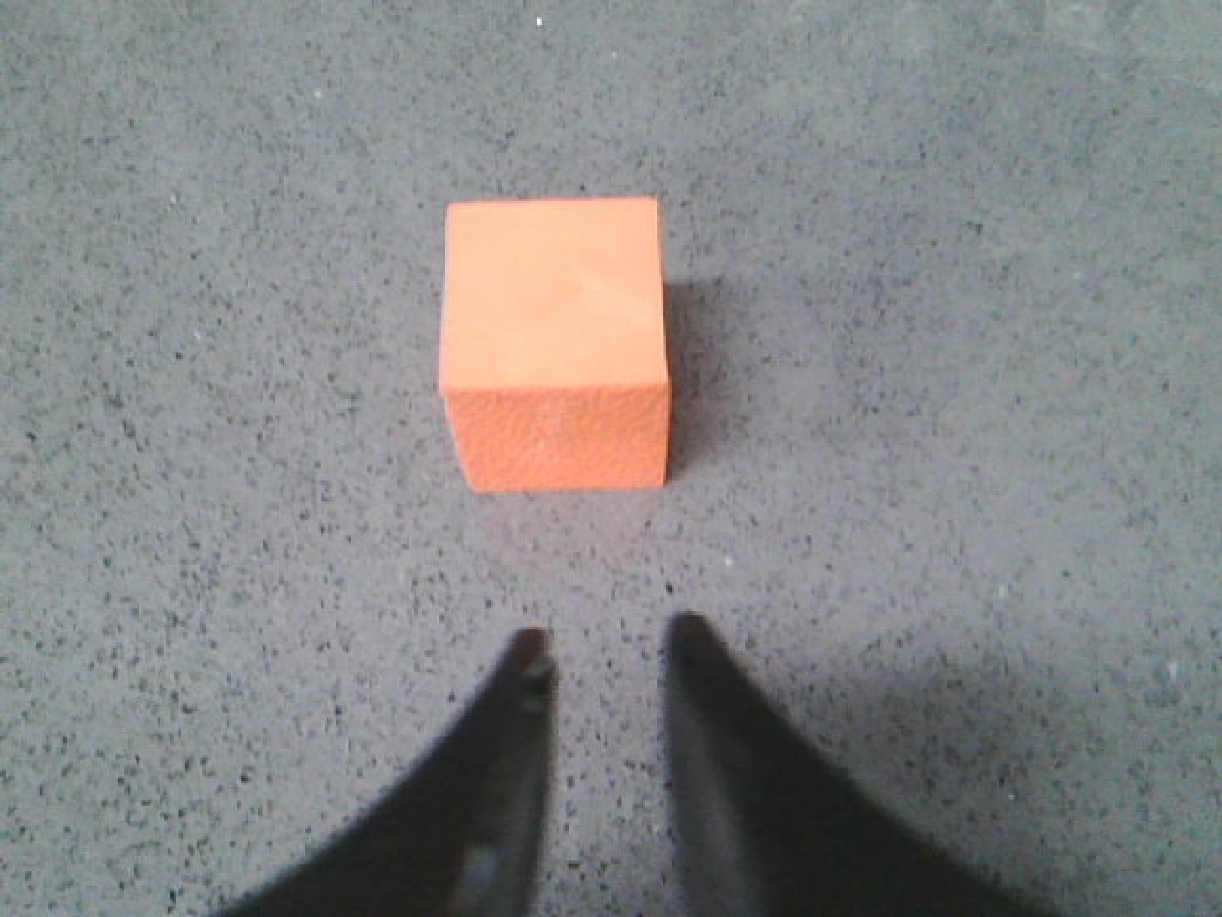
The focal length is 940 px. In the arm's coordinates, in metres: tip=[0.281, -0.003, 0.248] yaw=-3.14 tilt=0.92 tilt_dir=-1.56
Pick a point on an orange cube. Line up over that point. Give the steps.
Orange cube: at (554, 333)
Spot straight below the gripper: (637, 866)
Offset right in the picture ≈ -0.017 m
Offset up in the picture ≈ 0.117 m
Picture right, in the arm's axes = (cos(yaw), sin(yaw)) = (cos(-3.14), sin(-3.14)) = (-1.000, -0.002)
Picture up, in the arm's axes = (-sin(yaw), cos(yaw)) = (0.002, -1.000)
Move = offset right * picture right + offset up * picture up = -0.017 * (-1.000, -0.002) + 0.117 * (0.002, -1.000) = (0.017, -0.117) m
Target = tip + move = (0.281, -0.003) + (0.017, -0.117) = (0.298, -0.120) m
Distance to move = sqrt(0.017^2 + (-0.117)^2) = 0.118 m
Lined up already (within 0.02 m)? 0.118 >= 0.02, so no
